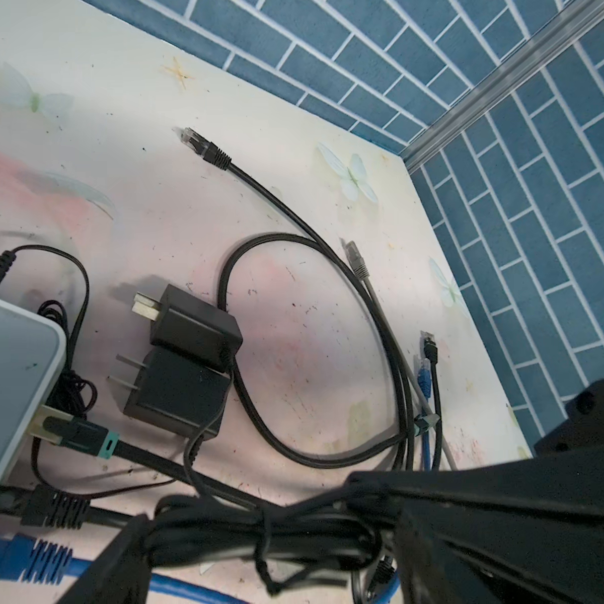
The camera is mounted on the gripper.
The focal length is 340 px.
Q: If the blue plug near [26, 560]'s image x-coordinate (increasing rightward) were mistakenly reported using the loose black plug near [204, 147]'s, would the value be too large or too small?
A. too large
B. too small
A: A. too large
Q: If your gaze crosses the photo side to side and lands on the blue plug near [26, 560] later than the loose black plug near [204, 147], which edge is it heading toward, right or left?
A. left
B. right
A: A. left
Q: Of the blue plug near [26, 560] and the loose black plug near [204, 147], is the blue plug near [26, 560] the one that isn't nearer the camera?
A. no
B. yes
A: A. no
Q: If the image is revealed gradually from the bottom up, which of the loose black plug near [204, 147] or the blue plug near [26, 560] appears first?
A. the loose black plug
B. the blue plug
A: B. the blue plug
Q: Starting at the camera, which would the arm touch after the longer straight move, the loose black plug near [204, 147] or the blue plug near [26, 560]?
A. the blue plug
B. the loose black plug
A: B. the loose black plug
